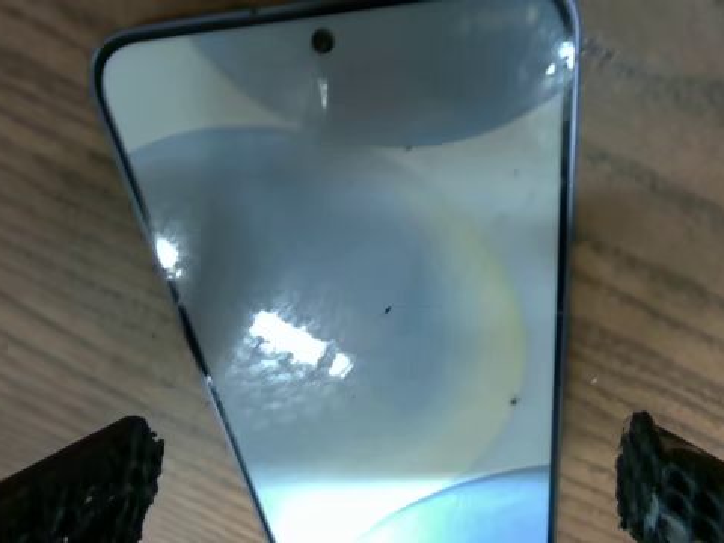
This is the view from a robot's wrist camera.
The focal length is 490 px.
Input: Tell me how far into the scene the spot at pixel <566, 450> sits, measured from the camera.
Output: 12.2 centimeters
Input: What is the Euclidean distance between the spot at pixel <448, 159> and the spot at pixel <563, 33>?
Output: 2.6 centimeters
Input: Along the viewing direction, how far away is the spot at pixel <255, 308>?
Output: 9.9 centimeters
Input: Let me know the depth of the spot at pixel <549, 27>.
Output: 7.2 centimeters
